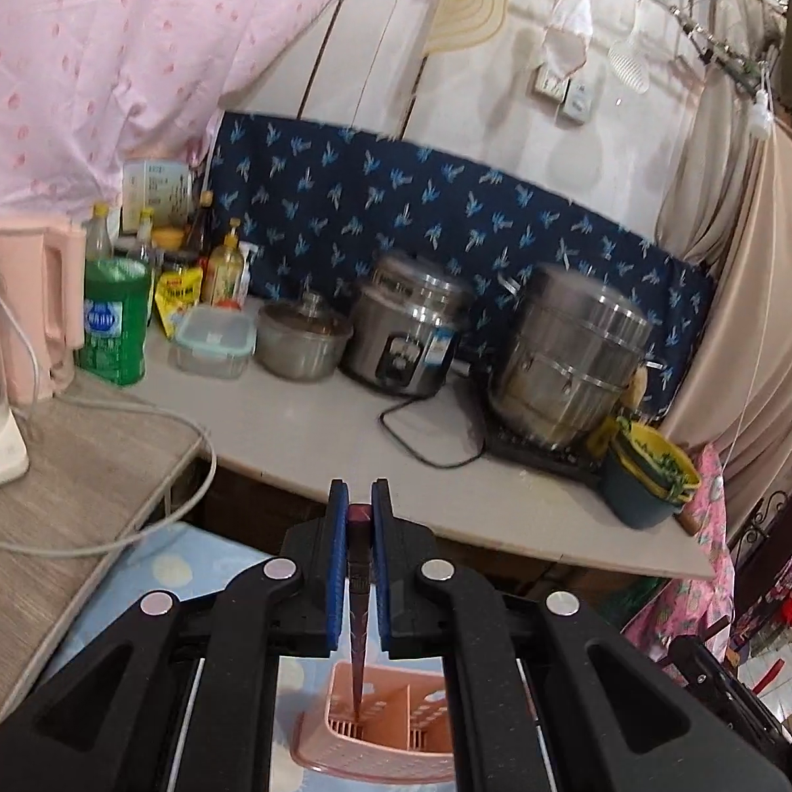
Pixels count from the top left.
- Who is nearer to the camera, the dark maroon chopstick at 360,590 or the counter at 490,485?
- The dark maroon chopstick is closer.
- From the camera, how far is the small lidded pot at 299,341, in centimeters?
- The depth is 72.2 cm.
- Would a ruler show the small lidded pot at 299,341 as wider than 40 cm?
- no
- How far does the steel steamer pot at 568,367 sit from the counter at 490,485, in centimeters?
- Just about 24.7 cm.
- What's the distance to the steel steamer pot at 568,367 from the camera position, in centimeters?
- Looks like 63.6 cm.
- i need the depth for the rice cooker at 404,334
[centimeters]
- I'd estimate 74.4 cm.
